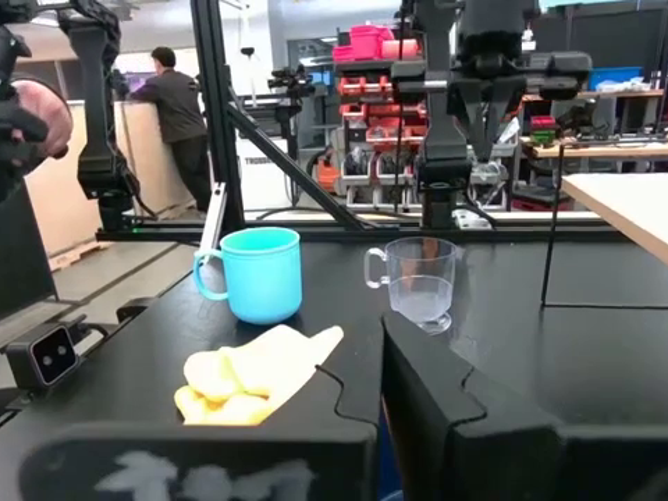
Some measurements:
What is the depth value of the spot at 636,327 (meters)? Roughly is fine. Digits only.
0.5

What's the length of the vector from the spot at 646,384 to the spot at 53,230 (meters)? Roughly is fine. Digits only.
3.7

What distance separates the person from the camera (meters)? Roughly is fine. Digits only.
3.4

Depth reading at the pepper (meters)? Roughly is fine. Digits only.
no pepper in view

